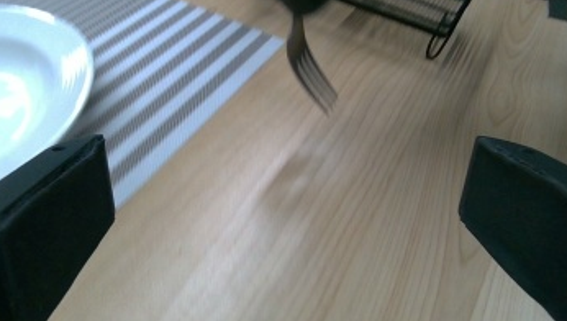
Question: Does pixel 117,138 fall at a range of less than 500 mm from the camera? Answer yes or no.
Answer: Yes.

Question: Along the viewing direction, how far away is pixel 361,105 in millimeters? A rough figure will do.
Answer: The camera is 291 mm from pixel 361,105.

Question: Determine the distance from pixel 566,64 to pixel 177,279. Use millimeters. A rough figure will do.
Answer: roughly 381 mm

Question: Where along the depth axis is pixel 130,162, counting from the camera in millimeters? A rough figure will do.
Answer: 240 mm.

Question: distance from camera to pixel 407,298 in millimeters? A rough figure will do.
Answer: 202 mm, roughly.

Question: Who's closer to the camera, pixel 364,272 or pixel 566,64?
Answer: Going with pixel 364,272.

